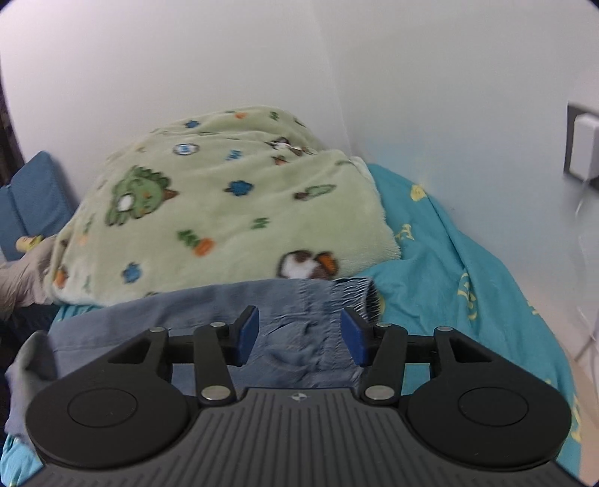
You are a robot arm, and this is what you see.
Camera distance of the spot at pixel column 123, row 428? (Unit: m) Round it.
Approximately 0.04 metres
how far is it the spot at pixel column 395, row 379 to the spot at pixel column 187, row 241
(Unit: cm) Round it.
Approximately 47 centimetres
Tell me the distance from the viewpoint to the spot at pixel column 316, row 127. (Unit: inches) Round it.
Approximately 39 inches
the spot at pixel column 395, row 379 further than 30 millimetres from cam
Yes
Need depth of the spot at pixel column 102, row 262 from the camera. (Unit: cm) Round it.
Approximately 48 centimetres
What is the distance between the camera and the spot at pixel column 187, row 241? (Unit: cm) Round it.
Approximately 47 centimetres
